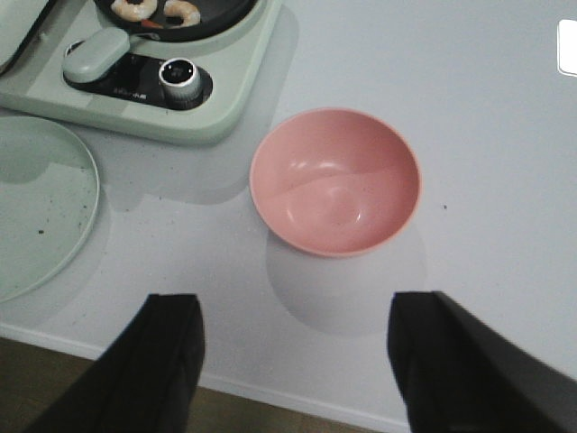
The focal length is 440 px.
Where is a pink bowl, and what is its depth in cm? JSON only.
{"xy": [335, 179], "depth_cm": 40.0}
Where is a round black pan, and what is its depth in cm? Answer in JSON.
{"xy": [219, 18], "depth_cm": 40.2}
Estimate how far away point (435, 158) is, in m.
0.423
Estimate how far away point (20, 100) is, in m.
0.394
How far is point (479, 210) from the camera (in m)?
0.399
